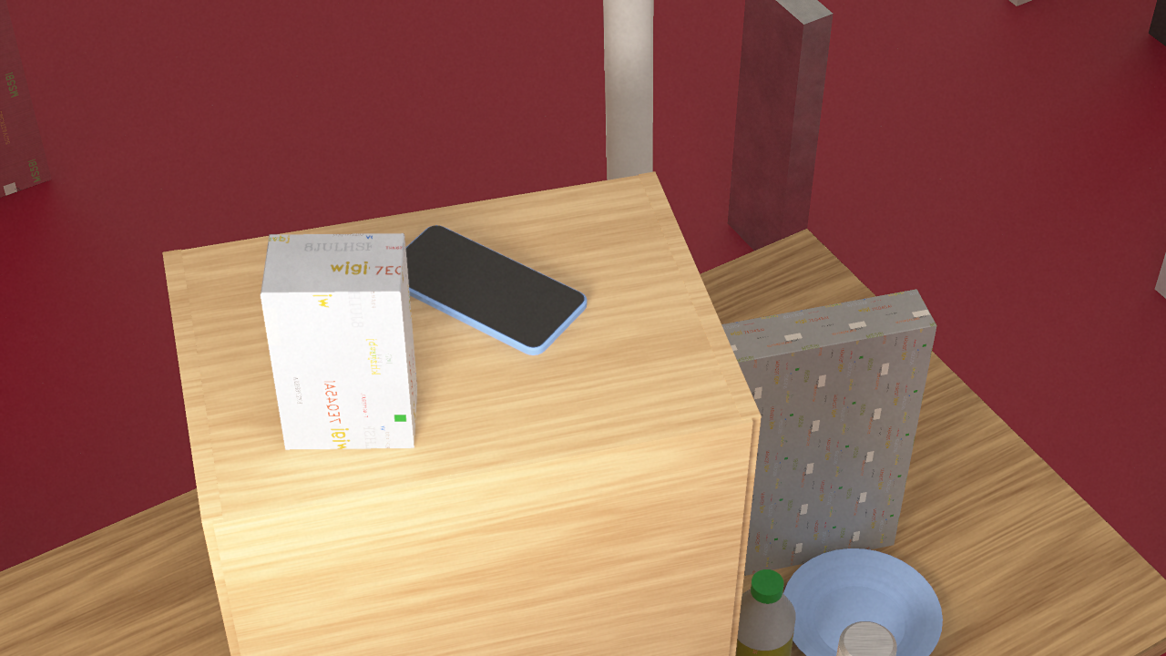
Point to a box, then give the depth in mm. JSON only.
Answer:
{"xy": [833, 423], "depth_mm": 1813}

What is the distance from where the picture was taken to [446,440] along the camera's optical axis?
140.3 cm

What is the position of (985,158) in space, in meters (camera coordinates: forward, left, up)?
(3.792, -0.807, 0.341)

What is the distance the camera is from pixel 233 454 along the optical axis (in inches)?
54.82

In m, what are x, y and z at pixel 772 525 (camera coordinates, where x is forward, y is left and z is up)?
(1.903, -0.190, -0.199)

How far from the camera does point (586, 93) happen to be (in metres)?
3.932

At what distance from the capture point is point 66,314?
3.464 metres

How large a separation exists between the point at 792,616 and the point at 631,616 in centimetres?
26.9

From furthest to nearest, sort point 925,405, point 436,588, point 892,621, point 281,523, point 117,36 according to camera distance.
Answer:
1. point 117,36
2. point 925,405
3. point 892,621
4. point 436,588
5. point 281,523

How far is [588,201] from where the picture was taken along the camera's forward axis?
1.592 m

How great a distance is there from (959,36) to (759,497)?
243.5 centimetres

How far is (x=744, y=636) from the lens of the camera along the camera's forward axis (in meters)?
1.768

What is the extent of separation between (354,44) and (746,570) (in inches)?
92.96

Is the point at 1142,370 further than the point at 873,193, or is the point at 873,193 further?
the point at 873,193

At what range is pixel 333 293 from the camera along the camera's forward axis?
128.3cm

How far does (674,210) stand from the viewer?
3.675 m

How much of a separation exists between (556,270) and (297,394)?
0.273 m

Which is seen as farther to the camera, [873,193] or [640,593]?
[873,193]

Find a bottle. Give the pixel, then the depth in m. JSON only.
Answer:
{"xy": [765, 618], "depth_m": 1.754}
